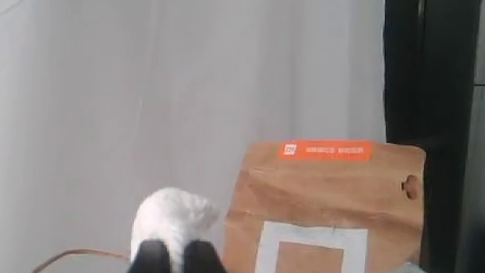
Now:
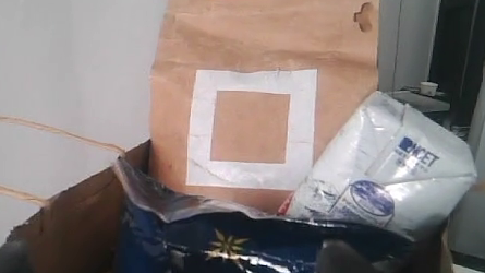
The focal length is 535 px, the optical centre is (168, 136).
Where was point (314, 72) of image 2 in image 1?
[365, 231]
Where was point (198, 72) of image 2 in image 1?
[265, 223]
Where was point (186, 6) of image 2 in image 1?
[259, 163]
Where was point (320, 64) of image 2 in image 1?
[371, 225]
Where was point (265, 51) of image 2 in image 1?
[323, 209]
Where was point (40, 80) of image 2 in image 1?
[139, 206]
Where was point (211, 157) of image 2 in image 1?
out of view
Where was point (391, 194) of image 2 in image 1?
out of view
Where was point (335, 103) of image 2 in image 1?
[381, 262]
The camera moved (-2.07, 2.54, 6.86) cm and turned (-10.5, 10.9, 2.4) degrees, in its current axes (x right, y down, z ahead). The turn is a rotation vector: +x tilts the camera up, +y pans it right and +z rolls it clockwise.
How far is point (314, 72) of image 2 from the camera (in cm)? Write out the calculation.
In image 1: (365, 231)
Lens distortion: small
Without the rotation = (365, 231) rotated by (10.5, -10.9, -2.4) degrees = (255, 124)
Shift in x = 255 - 314 = -59 px
Pixels from centre = 255 - 168 = 87 px
Depth = (focal length * move right - pixels from centre * move ahead) / shift = (535 * (-2.07) - 87 * 6.86) / (-59) = (-1107.45 - 596.82) / (-59) = -1704.27 / (-59) = 28.9 cm
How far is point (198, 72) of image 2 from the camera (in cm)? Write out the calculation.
In image 1: (265, 223)
Lens distortion: small
Without the rotation = (265, 223) rotated by (10.5, -10.9, -2.4) degrees = (163, 121)
Shift in y = 121 - 72 = 49 px
Pixels from centre = 121 - 136 = -15 px
Depth = (focal length * move down - pixels from centre * move ahead) / shift = (535 * 2.54 - (-15) * 6.86) / 49 = (1358.9 - (-102.9)) / 49 = 1461.8 / 49 = 29.8 cm
